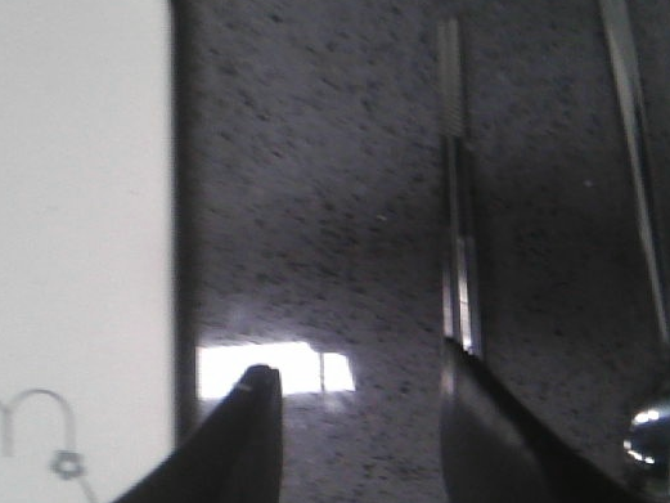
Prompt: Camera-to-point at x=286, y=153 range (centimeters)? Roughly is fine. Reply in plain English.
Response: The point at x=286, y=153 sits 22 cm from the camera.

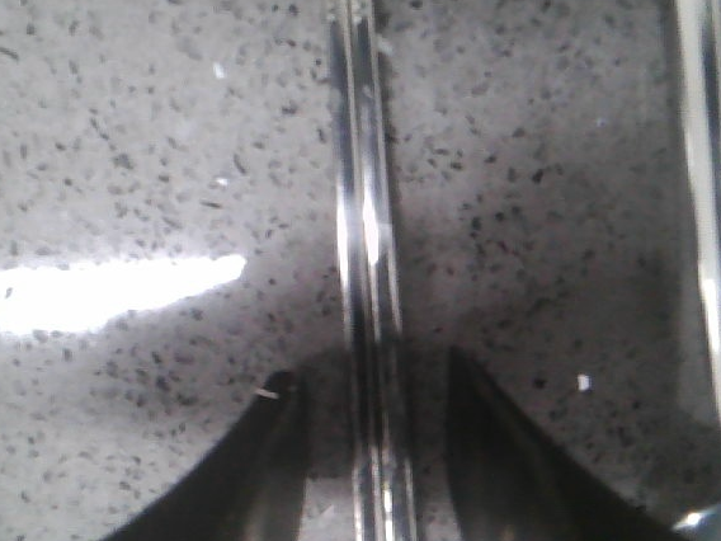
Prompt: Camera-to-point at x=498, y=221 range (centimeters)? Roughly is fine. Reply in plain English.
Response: The point at x=498, y=221 sits 12 cm from the camera.

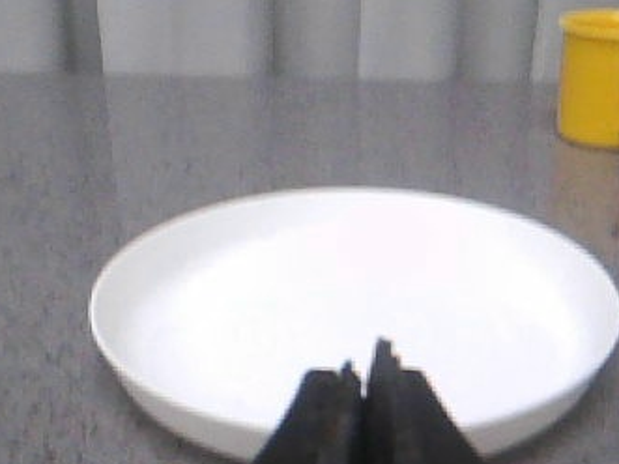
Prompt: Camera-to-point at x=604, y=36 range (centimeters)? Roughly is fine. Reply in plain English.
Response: The point at x=604, y=36 sits 52 cm from the camera.

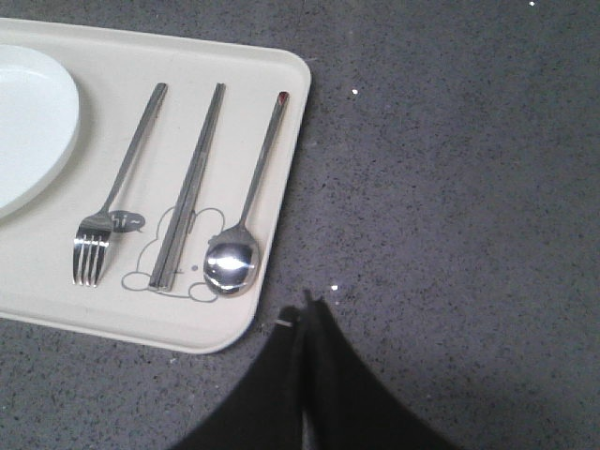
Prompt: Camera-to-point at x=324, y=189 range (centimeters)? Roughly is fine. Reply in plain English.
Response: The point at x=324, y=189 sits 35 cm from the camera.

